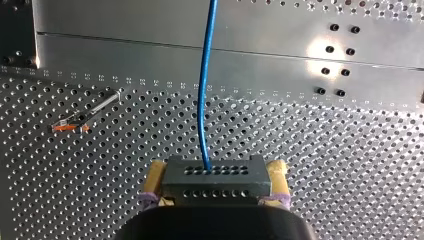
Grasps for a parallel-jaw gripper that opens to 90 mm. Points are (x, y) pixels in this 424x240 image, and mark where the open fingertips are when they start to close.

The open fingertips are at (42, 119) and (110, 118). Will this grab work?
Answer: Yes

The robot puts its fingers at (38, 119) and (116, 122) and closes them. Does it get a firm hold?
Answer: Yes

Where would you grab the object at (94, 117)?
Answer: [[75, 106], [79, 131]]

